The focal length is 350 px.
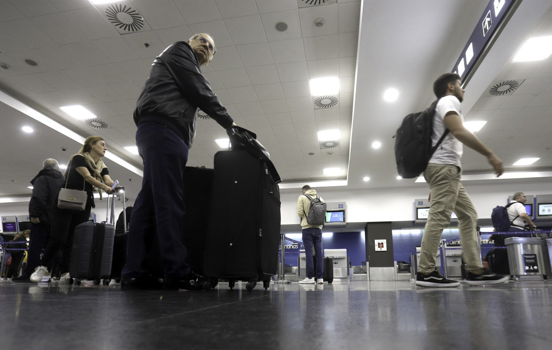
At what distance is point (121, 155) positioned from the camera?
34.9 ft

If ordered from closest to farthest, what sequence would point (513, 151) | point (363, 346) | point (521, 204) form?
point (363, 346)
point (521, 204)
point (513, 151)

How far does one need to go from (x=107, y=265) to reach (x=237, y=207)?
66.0 inches

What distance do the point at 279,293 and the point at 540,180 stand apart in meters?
13.9

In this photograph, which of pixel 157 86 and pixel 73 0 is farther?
pixel 73 0

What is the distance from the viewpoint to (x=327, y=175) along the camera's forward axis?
12.6 metres

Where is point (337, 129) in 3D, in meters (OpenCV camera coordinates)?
(1.54, -1.15, 8.72)

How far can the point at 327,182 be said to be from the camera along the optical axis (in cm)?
1295

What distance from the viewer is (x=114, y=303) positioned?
985mm

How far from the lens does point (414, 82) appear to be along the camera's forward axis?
19.7 feet

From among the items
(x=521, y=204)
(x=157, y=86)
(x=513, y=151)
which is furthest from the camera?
(x=513, y=151)

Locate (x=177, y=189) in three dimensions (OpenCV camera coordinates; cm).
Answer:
(-52, 8, 187)

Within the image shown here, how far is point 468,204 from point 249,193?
1674 millimetres

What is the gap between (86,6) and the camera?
4.84 m

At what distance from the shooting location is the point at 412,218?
1266 cm

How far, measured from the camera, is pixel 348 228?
14.4 metres

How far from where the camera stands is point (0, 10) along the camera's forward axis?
4926 mm

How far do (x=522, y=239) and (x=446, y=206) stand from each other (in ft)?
16.5

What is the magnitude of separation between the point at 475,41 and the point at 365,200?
30.0 feet

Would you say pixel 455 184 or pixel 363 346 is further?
pixel 455 184

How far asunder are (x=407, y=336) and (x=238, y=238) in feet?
4.85

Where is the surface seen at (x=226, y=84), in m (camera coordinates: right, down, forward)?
(-0.94, -1.72, 6.64)

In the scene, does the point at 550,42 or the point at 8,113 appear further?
the point at 8,113
